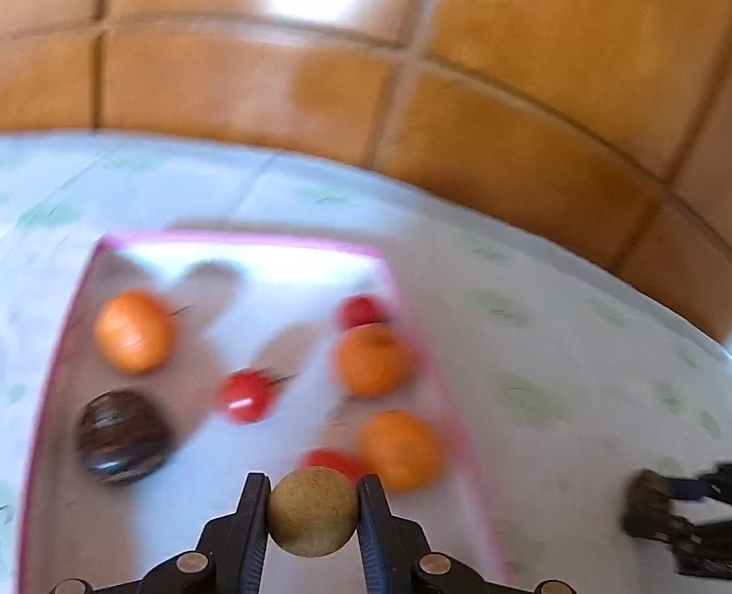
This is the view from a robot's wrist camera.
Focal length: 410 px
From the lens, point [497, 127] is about 18 inches away.
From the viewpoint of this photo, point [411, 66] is 16 inches away.
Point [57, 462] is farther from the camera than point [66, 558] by 1 inch.
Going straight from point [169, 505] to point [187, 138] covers 18 inches.
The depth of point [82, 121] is 17 inches.
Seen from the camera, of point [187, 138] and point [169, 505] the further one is point [187, 138].
